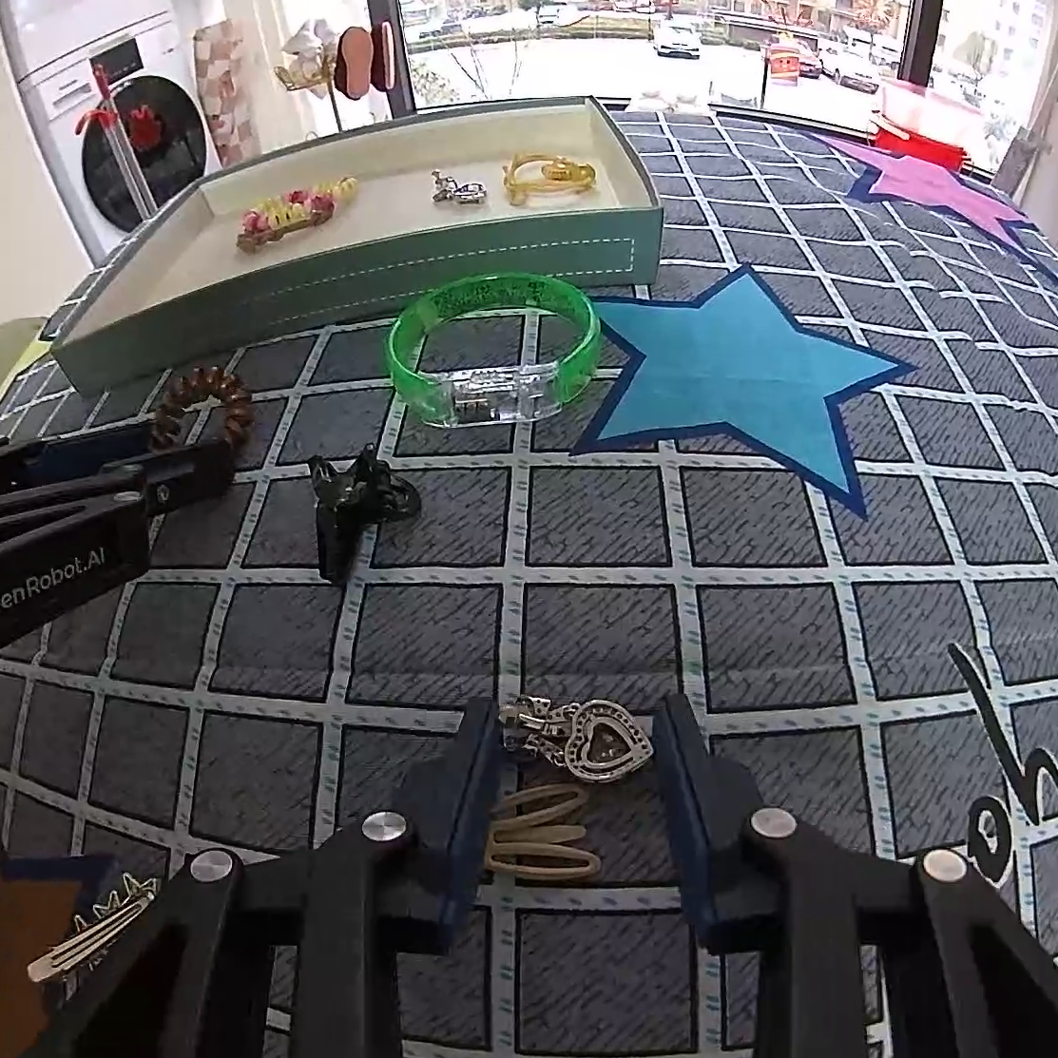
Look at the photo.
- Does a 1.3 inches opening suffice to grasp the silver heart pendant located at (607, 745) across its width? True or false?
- true
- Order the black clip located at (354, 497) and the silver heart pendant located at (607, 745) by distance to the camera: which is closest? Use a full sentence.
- In this photo, of the black clip located at (354, 497) and the silver heart pendant located at (607, 745), the one closer to the camera is the silver heart pendant.
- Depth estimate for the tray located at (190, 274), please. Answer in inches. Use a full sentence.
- The tray located at (190, 274) has a depth from the camera of 10.3 inches.
